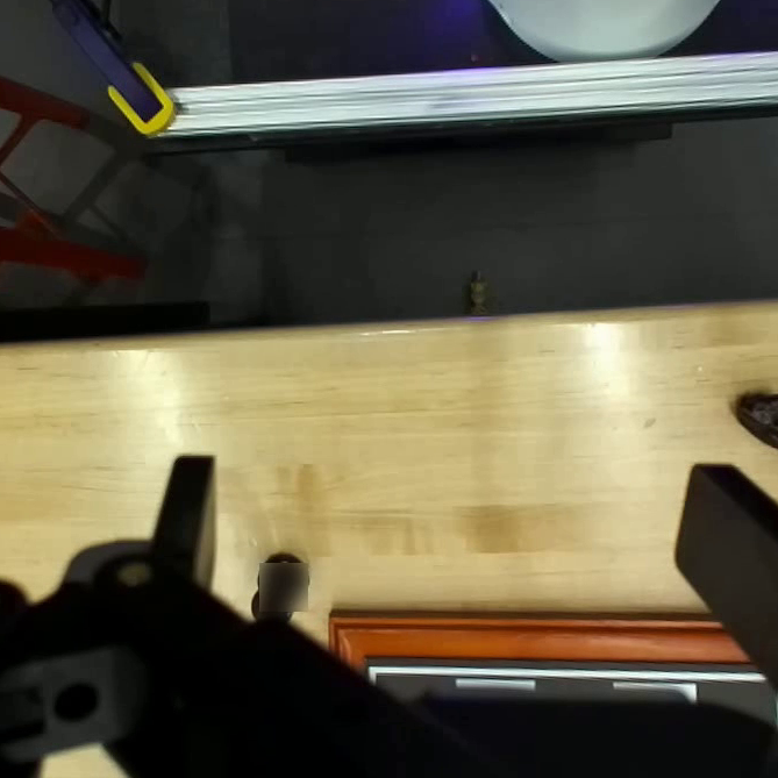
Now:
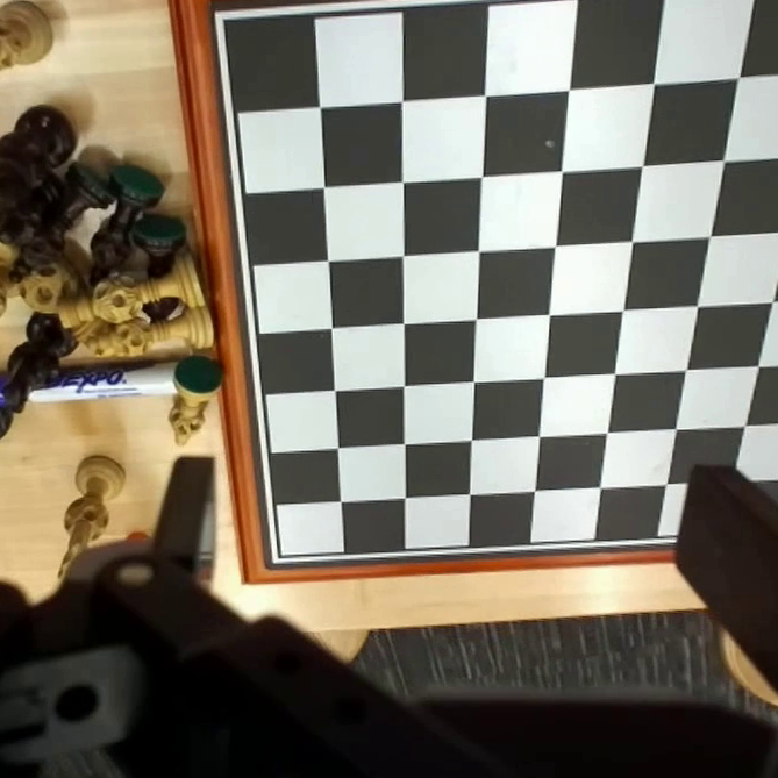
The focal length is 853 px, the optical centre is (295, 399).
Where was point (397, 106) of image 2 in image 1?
hidden
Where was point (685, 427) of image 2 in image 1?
out of view
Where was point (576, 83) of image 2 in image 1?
hidden
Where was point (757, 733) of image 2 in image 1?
on the gripper
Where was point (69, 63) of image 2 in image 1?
hidden
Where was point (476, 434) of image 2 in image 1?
out of view
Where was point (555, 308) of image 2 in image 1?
out of view
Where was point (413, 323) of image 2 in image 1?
out of view
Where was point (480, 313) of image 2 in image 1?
out of view
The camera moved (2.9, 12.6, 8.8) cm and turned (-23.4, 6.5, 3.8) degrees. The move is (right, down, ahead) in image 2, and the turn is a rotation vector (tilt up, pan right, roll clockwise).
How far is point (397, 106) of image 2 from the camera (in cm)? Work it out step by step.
In image 1: hidden, so can't triangulate
Depth by eye ≈ 41.3 cm
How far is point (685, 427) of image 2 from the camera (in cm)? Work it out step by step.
In image 1: out of view, so can't triangulate
Depth by eye ≈ 50.2 cm
